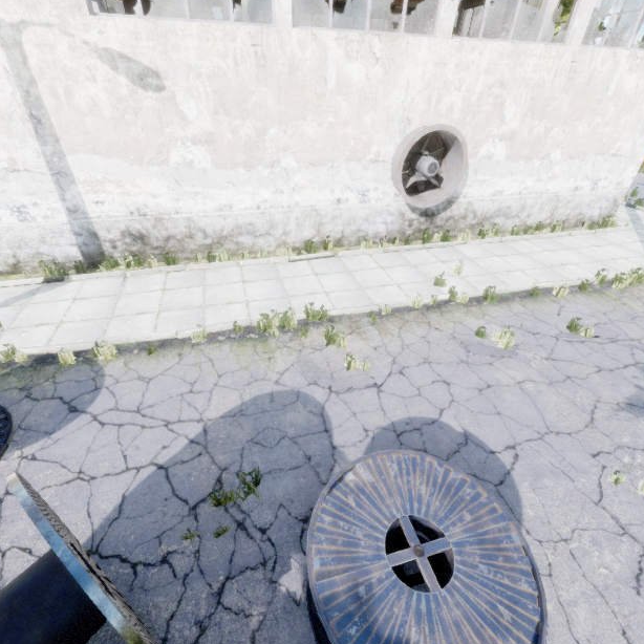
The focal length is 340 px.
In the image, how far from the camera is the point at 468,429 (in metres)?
5.33

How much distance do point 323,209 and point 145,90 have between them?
16.9 feet

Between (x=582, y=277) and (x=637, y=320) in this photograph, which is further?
(x=582, y=277)

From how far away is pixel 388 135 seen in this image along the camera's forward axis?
31.0 feet

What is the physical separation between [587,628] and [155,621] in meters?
4.33

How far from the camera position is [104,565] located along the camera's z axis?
3.68 metres

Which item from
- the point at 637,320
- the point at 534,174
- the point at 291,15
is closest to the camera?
the point at 291,15

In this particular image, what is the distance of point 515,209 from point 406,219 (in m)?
4.26

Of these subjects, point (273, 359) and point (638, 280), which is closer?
point (273, 359)

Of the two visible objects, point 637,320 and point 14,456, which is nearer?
point 14,456

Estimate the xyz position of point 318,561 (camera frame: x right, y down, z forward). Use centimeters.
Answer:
(-3, 216, 303)

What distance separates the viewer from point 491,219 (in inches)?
474

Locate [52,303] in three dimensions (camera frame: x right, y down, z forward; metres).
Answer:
(-6.35, -0.43, 7.84)

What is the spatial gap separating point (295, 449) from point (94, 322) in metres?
5.48

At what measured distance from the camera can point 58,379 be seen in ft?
19.4

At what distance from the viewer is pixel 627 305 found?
8.56m

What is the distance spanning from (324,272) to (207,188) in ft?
12.7

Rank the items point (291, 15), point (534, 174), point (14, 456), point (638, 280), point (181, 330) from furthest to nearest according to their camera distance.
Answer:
1. point (534, 174)
2. point (638, 280)
3. point (291, 15)
4. point (181, 330)
5. point (14, 456)

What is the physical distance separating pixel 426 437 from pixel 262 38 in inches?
354

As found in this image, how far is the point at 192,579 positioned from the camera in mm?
3614

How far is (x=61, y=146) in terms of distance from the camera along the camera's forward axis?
7641mm

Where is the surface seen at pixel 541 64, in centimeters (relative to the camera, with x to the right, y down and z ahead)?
(616, -722, 947)

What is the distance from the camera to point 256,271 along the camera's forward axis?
9480 mm
